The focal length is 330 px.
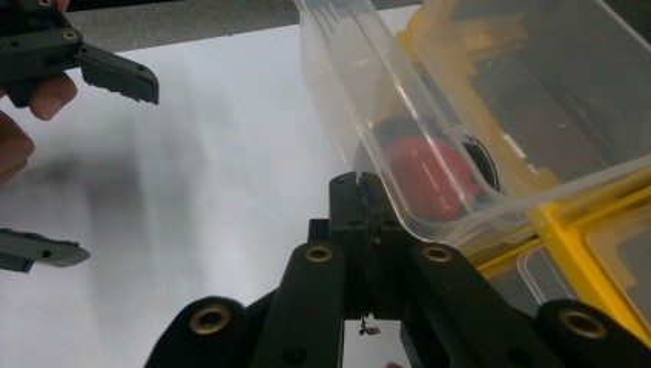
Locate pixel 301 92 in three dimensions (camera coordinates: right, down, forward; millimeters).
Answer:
(-22, -87, 319)

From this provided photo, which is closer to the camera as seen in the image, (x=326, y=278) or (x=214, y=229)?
(x=326, y=278)

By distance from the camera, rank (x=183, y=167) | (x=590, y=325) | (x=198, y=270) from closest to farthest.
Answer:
1. (x=590, y=325)
2. (x=198, y=270)
3. (x=183, y=167)

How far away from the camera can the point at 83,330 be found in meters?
0.216

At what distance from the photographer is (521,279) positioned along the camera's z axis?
17.7cm

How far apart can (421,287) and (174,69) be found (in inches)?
12.98

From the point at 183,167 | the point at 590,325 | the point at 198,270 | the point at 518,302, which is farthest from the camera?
the point at 183,167

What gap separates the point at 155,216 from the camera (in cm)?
25.5

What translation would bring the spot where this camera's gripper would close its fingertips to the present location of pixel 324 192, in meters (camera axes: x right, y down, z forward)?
(-0.009, 0.001, 0.164)

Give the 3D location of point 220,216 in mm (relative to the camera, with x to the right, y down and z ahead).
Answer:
(-81, 26, 259)

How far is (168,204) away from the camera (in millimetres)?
260

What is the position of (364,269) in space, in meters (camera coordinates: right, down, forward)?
(0.010, 0.021, 0.083)

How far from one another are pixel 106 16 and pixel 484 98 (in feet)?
4.688

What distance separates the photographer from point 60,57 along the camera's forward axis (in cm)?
17.6

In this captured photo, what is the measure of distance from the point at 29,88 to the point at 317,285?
0.212 metres

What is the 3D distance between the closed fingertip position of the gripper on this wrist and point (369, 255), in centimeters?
3.2

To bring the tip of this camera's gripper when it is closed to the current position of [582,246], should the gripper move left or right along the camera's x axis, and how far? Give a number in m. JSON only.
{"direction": "right", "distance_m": 0.100}

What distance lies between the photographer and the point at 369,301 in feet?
0.273

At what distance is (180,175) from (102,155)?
6.8cm

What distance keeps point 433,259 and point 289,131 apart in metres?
0.243

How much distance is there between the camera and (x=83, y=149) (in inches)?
10.82

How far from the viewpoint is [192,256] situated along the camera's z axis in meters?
0.244

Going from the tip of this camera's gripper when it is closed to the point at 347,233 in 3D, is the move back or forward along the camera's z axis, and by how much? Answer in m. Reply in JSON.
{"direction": "back", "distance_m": 0.030}

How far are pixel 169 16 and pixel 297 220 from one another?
126.6 cm

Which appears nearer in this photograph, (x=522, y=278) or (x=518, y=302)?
(x=522, y=278)

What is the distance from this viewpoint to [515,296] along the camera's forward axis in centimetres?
18.8
